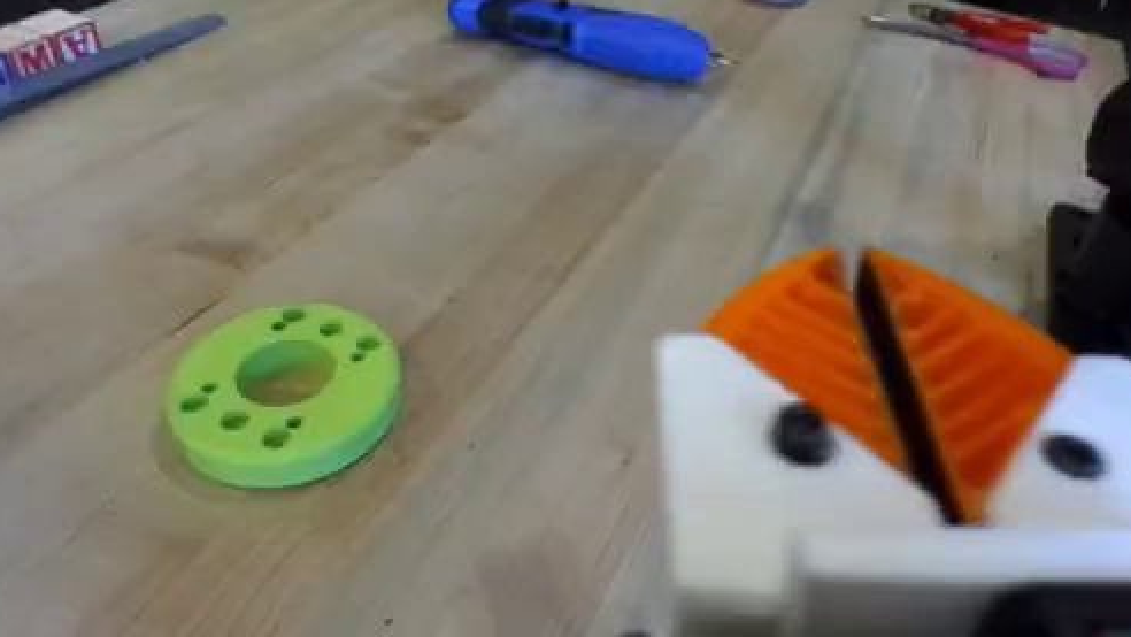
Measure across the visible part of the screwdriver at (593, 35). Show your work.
Actual size ≈ 22.6 cm
Opposite edges: (448, 7), (730, 63)
Size in the image = √((730 - 448)² + (63 - 7)²) = 288 px
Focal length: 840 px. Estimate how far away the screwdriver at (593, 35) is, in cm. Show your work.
Depth = focal length · actual size / size in the image = 840 · 22.6 / 288 = 65.9 cm
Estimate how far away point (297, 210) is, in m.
0.460
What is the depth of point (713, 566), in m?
0.091
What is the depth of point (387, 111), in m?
0.559
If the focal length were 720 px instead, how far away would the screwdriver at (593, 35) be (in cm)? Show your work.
Depth = focal length · actual size / size in the image = 720 · 22.6 / 288 = 56.5 cm
